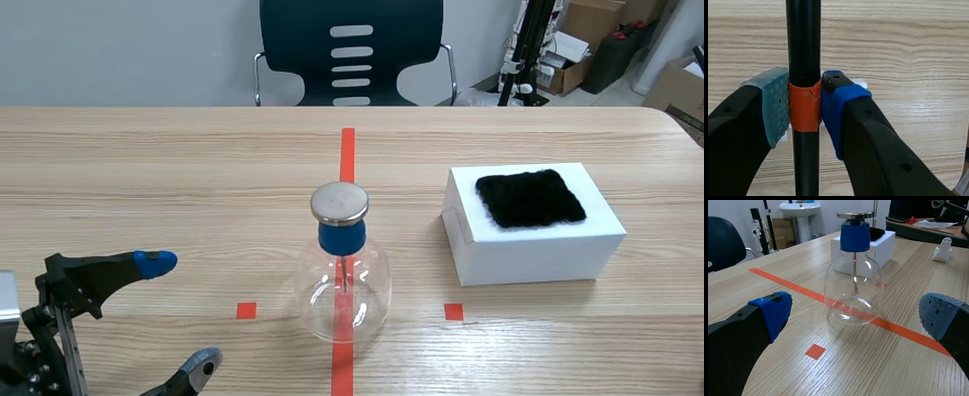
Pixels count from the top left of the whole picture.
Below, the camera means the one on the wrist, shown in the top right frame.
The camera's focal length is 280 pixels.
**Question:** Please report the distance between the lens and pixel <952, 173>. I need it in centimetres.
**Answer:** 31.6 centimetres

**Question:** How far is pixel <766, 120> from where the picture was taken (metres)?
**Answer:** 0.100 metres

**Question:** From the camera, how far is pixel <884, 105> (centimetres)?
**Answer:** 27.8 centimetres

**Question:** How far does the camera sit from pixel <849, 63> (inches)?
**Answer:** 9.9 inches

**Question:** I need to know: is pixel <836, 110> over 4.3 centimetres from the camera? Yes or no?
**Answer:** yes

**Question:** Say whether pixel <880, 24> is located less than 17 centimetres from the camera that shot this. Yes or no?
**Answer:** no

